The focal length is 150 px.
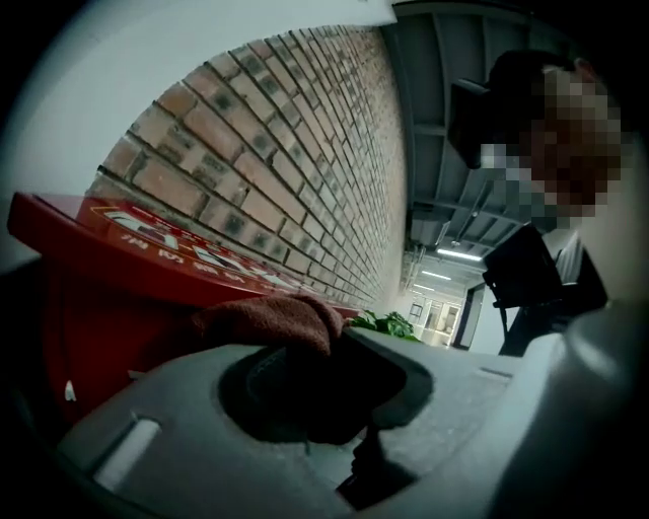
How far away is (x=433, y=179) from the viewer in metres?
2.203

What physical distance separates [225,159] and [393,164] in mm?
1512

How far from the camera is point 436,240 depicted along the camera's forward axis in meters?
3.247

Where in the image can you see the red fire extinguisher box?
[123,254]

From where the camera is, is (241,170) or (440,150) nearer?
(241,170)

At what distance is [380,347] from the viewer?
0.067m

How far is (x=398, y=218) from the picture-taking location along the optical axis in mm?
2036

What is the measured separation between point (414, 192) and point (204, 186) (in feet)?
10.696

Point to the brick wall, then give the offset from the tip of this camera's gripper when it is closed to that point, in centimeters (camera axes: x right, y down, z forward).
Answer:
(293,152), offset (-8.5, -31.6, 23.4)

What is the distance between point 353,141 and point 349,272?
2.176ft

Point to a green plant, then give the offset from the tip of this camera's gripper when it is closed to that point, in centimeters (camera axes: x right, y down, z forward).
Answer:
(386, 325), offset (28.4, 27.5, 53.0)

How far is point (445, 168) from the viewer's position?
73.90 inches

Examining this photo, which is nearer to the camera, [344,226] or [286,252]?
[286,252]

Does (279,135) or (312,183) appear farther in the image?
(312,183)

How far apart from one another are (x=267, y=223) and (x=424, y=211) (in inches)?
136.03

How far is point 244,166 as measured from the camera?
259mm

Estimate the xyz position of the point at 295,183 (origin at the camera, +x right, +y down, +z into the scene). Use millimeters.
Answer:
(-75, -190, 382)

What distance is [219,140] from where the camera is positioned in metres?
0.201

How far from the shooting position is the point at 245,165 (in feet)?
0.853

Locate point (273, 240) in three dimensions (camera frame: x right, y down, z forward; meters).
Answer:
(-0.126, -0.036, 0.370)
